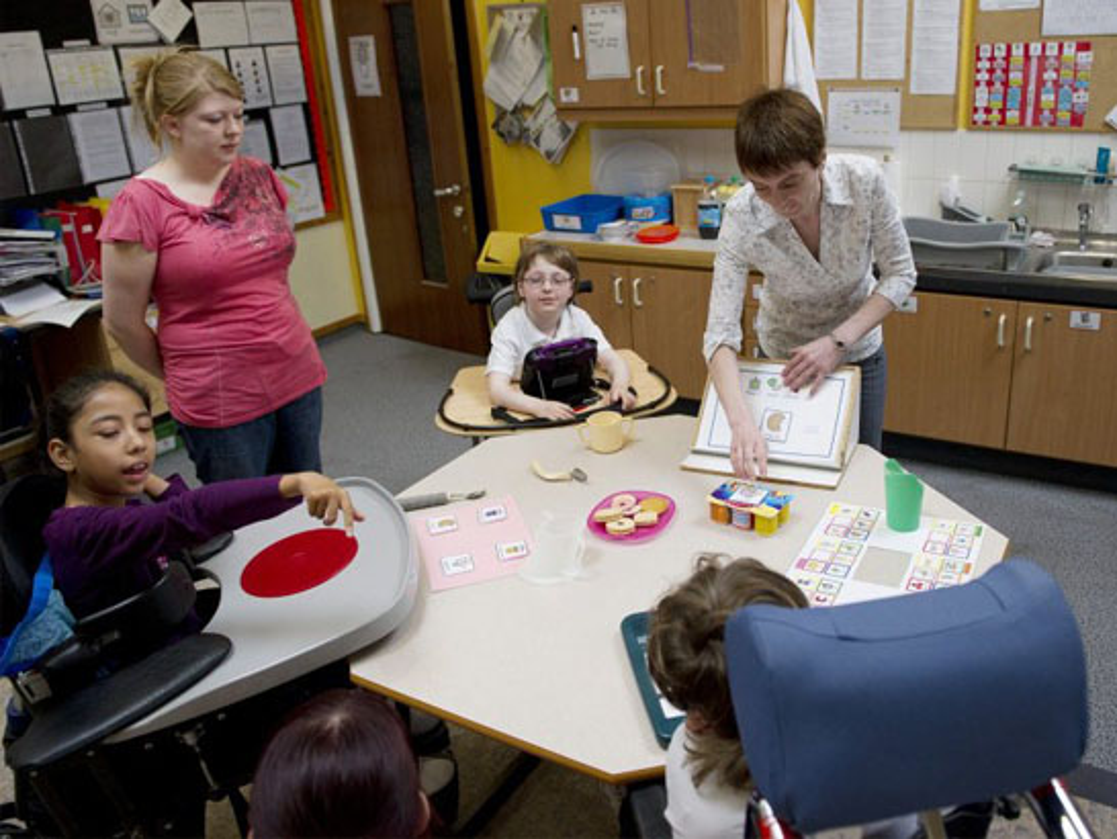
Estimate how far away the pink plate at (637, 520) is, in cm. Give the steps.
Opposite edges: (587, 516), (674, 516)
Real size ≈ 16.5 cm
Size in the image = 674 - 587 = 87 px
Focal length ≈ 970 px
Distance = focal length * real size / size in the image = 970 * 16.5 / 87 = 184.0 cm
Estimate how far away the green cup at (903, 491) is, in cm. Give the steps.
Opposite edges: (896, 460), (896, 532)
Real size ≈ 12.8 cm
Size in the image = 532 - 460 = 72 px
Distance = focal length * real size / size in the image = 970 * 12.8 / 72 = 172.4 cm
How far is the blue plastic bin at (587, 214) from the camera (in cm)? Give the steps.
Opposite edges: (541, 213), (623, 213)
Real size ≈ 35.5 cm
Size in the image = 623 - 541 = 82 px
Distance = focal length * real size / size in the image = 970 * 35.5 / 82 = 419.9 cm
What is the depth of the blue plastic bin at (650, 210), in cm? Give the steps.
Opposite edges: (624, 210), (671, 207)
Real size ≈ 20.0 cm
Size in the image = sqrt((671 - 624)^2 + (210 - 207)^2) = 47 px
Distance = focal length * real size / size in the image = 970 * 20.0 / 47 = 412.8 cm
